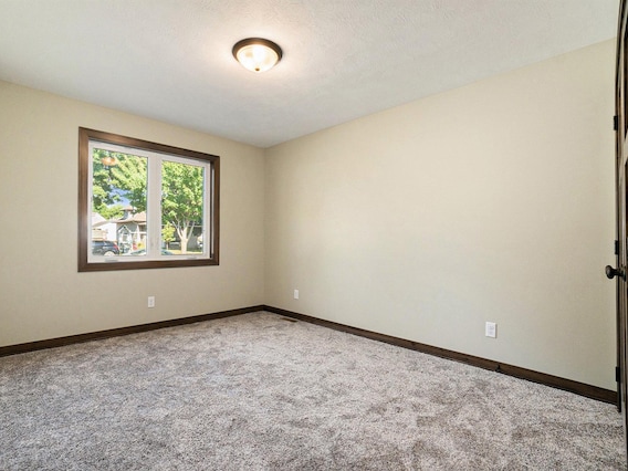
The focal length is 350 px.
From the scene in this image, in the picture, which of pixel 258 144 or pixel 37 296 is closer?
pixel 37 296

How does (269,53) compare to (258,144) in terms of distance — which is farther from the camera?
(258,144)

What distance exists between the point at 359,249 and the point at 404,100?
163cm

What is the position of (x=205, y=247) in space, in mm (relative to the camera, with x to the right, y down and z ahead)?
(-1499, 158, 4713)

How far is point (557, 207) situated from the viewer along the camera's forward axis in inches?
106

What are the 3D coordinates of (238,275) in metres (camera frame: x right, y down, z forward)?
(-1.10, 0.58, 4.96)

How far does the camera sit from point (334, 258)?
4.31m

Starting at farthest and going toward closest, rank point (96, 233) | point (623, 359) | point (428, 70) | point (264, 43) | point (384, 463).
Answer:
point (96, 233) → point (428, 70) → point (264, 43) → point (623, 359) → point (384, 463)

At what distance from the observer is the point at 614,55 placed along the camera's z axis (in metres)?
2.46

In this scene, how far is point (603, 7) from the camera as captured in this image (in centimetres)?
217

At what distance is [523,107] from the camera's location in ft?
9.35

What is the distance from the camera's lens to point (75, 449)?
1.70 metres

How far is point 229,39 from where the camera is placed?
8.00ft

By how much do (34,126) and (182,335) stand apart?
2.54m

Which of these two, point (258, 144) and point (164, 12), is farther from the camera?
point (258, 144)

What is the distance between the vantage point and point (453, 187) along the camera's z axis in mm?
3263

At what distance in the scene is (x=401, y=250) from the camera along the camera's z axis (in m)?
3.64

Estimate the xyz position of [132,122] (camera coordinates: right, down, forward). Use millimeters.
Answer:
(-2077, -1292, 3881)

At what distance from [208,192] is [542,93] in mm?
3784

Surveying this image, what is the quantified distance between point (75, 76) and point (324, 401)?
3353 mm

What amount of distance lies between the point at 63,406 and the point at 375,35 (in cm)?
320

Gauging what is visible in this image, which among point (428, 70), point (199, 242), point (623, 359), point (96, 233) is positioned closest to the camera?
point (623, 359)

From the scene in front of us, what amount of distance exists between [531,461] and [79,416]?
2.48 m
